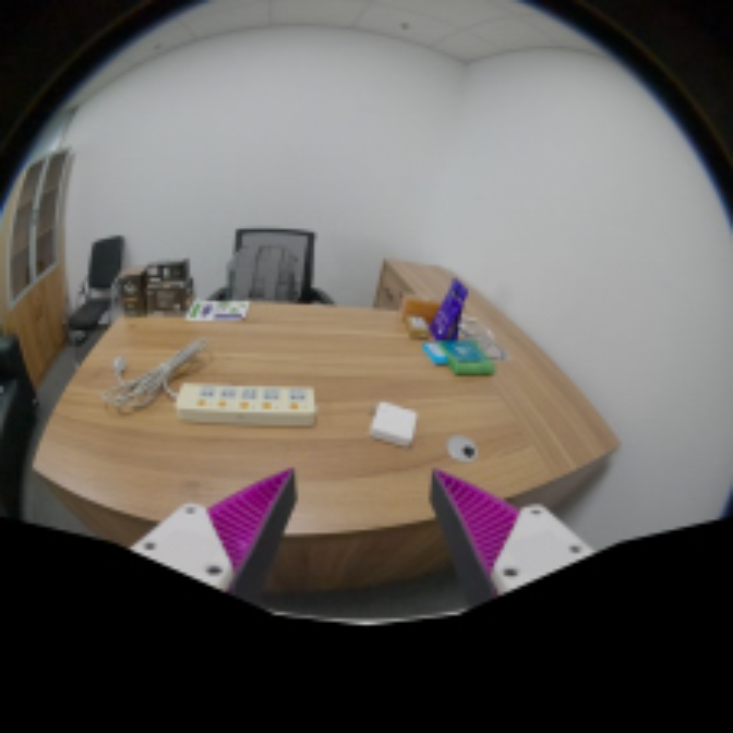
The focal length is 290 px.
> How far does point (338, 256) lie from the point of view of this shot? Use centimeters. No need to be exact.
about 187 cm
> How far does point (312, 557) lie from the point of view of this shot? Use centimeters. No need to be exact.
about 47 cm
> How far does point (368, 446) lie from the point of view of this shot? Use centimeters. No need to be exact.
about 50 cm
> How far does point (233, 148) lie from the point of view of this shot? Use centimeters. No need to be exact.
about 123 cm
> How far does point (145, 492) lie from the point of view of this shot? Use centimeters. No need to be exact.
about 30 cm
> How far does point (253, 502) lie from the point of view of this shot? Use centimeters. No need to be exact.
about 11 cm
